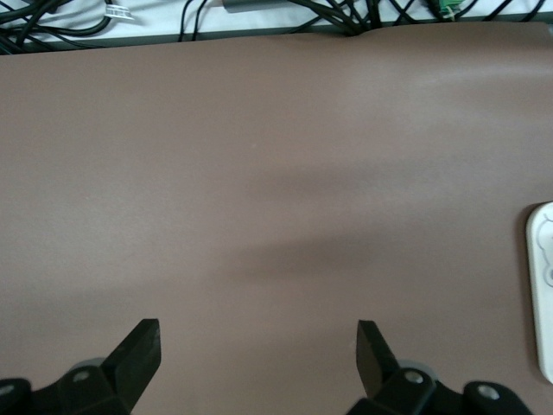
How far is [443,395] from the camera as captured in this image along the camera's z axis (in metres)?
0.10

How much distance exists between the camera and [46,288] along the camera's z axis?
33.0 centimetres

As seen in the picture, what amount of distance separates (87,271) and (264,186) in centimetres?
19.9

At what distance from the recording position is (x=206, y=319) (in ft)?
1.15

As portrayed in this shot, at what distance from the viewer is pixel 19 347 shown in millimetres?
328

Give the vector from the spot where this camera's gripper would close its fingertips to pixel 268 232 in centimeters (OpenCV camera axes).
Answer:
(-0.1, -4.0, 19.2)

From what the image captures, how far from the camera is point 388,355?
0.12 meters

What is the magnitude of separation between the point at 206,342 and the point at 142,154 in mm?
206

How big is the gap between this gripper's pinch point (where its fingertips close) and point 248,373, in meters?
0.22

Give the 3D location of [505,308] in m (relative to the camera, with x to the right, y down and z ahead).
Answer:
(0.267, 0.114, 0.392)

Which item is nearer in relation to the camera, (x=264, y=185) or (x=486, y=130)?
(x=264, y=185)

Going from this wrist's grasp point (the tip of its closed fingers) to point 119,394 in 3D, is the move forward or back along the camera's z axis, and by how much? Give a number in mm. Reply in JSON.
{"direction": "back", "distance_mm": 50}

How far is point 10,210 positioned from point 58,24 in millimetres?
193

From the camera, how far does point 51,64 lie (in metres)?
0.33

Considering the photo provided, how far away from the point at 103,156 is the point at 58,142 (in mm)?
45

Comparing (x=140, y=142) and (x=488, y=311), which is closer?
(x=140, y=142)

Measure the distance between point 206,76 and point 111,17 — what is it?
0.374 ft

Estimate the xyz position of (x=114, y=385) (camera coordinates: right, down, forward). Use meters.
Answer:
(-0.056, 0.059, 0.113)

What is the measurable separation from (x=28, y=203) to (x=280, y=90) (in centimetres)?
27.8

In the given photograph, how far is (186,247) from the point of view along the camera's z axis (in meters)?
0.35

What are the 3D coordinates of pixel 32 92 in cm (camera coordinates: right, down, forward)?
(-24.3, -11.7, 32.7)

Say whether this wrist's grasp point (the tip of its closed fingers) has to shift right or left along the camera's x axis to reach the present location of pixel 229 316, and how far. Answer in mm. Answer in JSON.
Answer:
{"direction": "left", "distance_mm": 42}

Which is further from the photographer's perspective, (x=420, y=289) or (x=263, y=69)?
(x=420, y=289)

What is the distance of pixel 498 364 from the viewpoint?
39.1 centimetres

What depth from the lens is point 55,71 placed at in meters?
0.33
